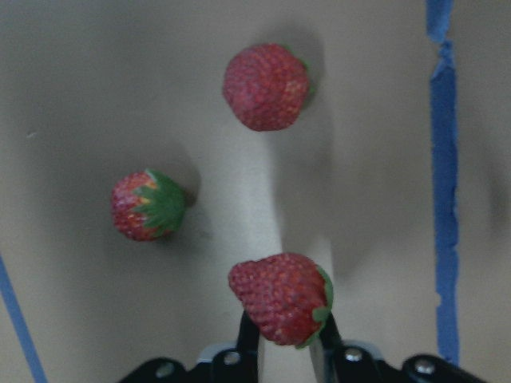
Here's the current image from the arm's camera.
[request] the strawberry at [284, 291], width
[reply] 1.2 inches.
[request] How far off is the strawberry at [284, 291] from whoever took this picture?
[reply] 4.8 inches.
